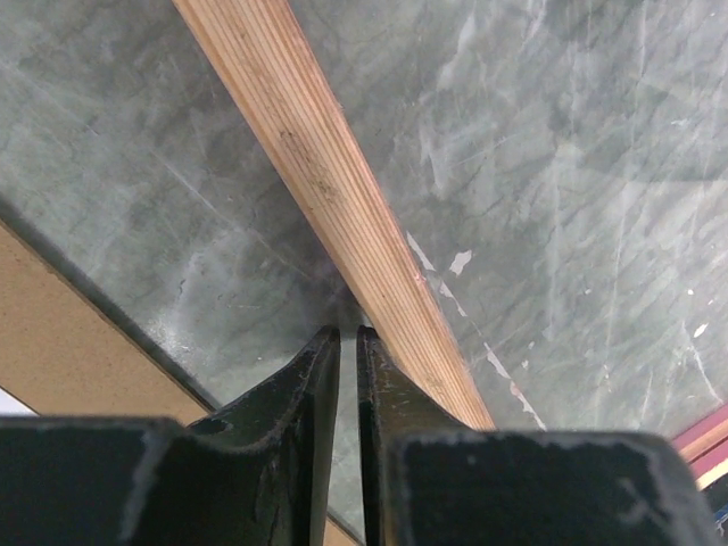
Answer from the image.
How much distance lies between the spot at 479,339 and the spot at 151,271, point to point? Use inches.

4 in.

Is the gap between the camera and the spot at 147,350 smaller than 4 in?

No.

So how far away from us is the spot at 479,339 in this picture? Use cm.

17 cm.

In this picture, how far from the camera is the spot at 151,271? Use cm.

12 cm.

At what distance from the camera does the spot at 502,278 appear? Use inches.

6 in.

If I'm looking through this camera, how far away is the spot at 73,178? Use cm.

11 cm.

